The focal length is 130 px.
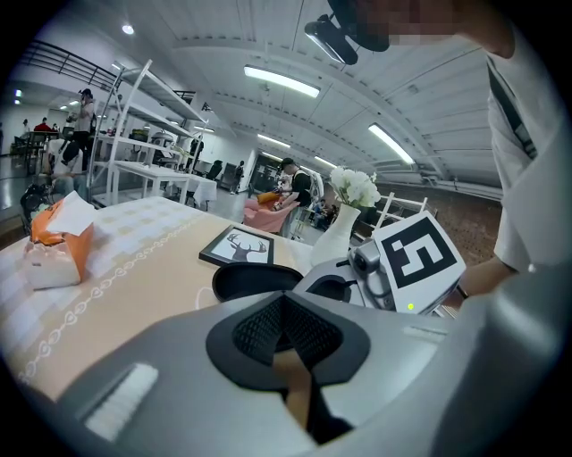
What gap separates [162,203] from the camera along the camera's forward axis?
1.295 feet

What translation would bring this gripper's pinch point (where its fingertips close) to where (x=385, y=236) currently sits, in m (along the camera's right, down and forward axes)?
(0.098, -0.042, 0.009)

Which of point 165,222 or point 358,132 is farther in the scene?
point 358,132

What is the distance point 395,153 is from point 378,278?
4.222 m

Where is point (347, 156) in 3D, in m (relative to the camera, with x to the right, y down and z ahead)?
(2.235, -2.422, 4.112)

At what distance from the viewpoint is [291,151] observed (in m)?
4.745

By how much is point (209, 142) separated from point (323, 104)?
4695 mm

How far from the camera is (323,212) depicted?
219.16 inches

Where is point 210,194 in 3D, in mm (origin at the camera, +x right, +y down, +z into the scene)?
(-1445, -645, 2476)

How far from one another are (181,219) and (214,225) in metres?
0.105

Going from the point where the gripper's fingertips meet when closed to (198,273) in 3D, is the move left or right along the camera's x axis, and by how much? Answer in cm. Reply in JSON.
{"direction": "left", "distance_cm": 16.0}

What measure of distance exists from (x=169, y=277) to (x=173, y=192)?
2861 millimetres

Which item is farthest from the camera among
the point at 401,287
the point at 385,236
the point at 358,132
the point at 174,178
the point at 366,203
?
the point at 358,132

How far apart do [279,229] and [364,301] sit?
2.159 m

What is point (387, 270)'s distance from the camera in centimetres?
10.1

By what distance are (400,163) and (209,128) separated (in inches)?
271.22

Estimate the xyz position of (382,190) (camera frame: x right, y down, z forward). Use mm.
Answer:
(3462, -1237, 3954)

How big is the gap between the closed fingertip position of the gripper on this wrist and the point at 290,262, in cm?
27.1

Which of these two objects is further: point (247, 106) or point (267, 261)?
point (247, 106)

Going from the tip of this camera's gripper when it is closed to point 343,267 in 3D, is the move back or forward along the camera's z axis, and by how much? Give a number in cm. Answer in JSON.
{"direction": "forward", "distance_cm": 4.7}

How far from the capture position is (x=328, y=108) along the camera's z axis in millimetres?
2258

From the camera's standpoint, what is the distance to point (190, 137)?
7.371ft

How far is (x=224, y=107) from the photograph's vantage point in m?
3.248

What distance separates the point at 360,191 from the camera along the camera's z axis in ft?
0.961

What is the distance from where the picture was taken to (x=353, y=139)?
307.8cm

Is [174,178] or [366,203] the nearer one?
[366,203]

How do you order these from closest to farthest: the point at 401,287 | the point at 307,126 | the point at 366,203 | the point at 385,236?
the point at 401,287
the point at 385,236
the point at 366,203
the point at 307,126
